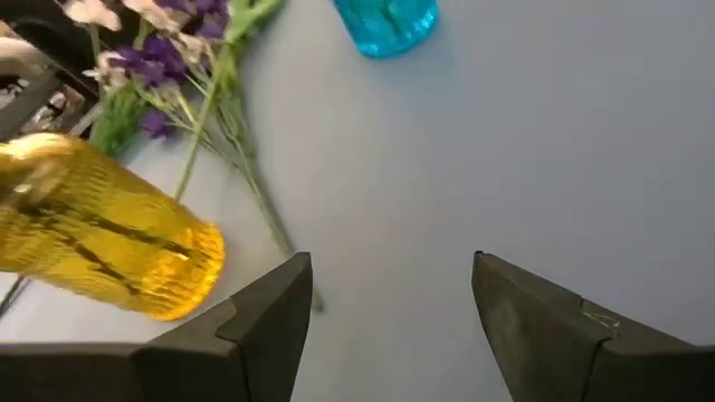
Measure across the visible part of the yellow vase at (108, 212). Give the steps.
Physical span: about 6.1 cm
Edge pixels: (83, 295), (123, 167)
Apparent span = sqrt((123 - 83)^2 + (295 - 167)^2) = 134 px
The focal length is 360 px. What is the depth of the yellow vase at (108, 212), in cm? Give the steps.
Depth = focal length * physical span / apparent span = 360 * 6.1 / 134 = 16.4 cm
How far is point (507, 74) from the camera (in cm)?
19.2
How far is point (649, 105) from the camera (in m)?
0.150
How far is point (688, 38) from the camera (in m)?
0.158
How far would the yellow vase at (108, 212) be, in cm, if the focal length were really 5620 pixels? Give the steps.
Depth = focal length * physical span / apparent span = 5620 * 6.1 / 134 = 255.8 cm
